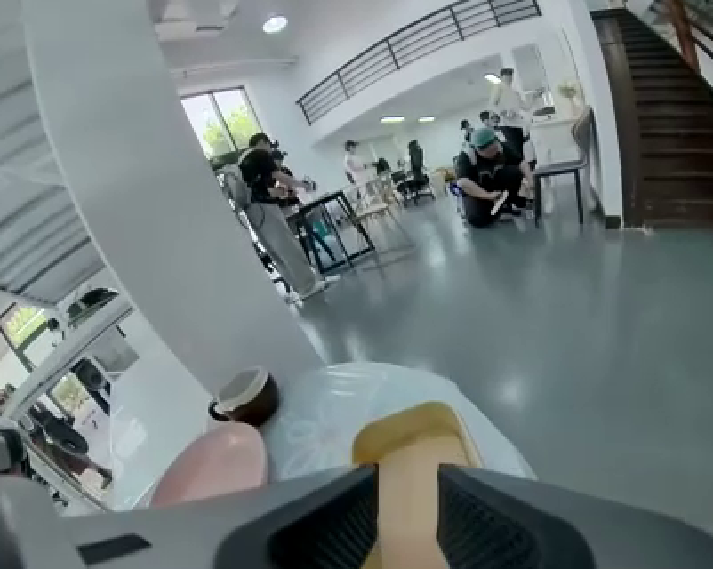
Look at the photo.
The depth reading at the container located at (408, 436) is twenty-seven centimetres.
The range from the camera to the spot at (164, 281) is forty-five centimetres.
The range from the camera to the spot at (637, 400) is forty-five centimetres.
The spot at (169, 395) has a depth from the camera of sixty-nine centimetres.
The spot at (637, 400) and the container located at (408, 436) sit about seventy-five centimetres from each other.
